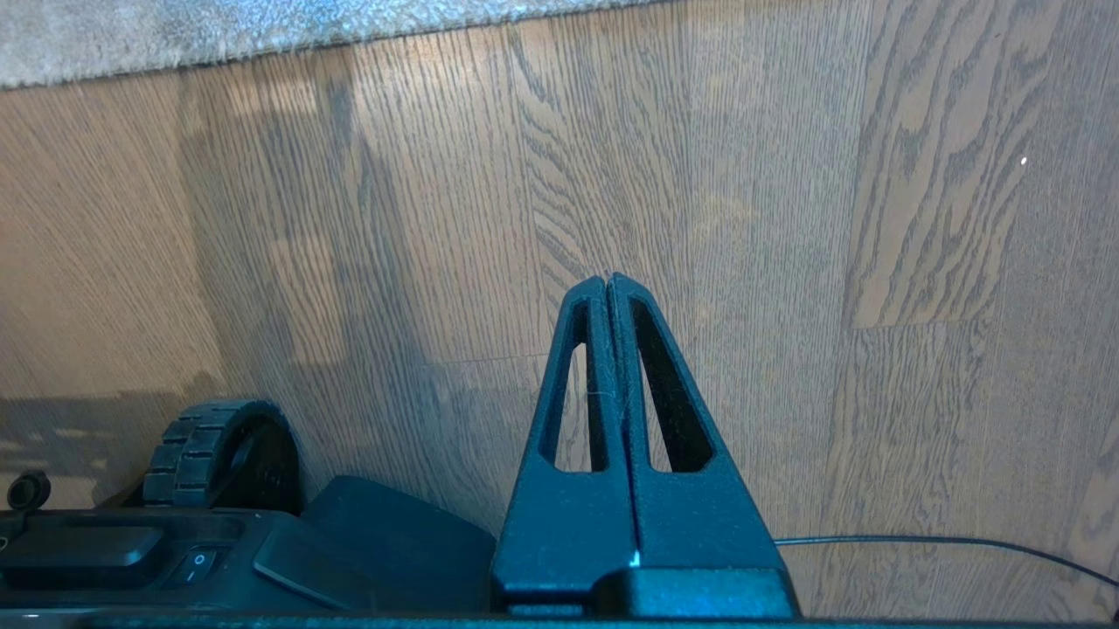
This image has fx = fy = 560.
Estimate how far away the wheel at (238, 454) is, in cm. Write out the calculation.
True size ~ 12.8 cm
Opposite edges: (155, 449), (297, 458)
Size in pixels = sqrt((297 - 155)**2 + (458 - 449)**2) = 142 px
Distance from the camera = focal length * true size / size in pixels = 560 * 12.8 / 142 = 50.5 cm
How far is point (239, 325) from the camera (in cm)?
51.2
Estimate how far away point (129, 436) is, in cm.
57.2
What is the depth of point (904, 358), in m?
0.488
